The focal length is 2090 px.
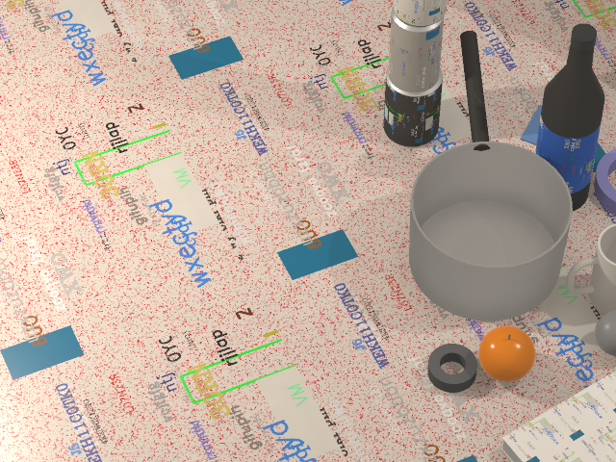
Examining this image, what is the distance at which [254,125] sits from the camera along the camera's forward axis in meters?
2.808

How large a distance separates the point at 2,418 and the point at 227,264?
354 mm

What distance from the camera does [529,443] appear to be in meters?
2.472

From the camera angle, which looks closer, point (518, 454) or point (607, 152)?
point (518, 454)

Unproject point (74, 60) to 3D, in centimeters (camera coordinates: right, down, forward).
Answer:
(-32.2, -23.5, 288.0)

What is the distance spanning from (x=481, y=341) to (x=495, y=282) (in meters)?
0.073

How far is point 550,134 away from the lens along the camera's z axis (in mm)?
2612

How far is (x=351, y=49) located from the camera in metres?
2.894

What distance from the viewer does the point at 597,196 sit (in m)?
2.734

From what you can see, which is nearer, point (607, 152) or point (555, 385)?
point (555, 385)

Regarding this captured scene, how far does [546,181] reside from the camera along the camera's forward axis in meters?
2.642

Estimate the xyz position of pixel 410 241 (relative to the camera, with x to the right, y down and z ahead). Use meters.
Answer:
(0.129, 0.013, 2.624)

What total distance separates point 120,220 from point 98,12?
0.375m

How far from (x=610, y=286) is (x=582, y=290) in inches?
1.80

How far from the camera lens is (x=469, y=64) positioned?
2.696m

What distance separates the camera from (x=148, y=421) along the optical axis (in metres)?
2.519
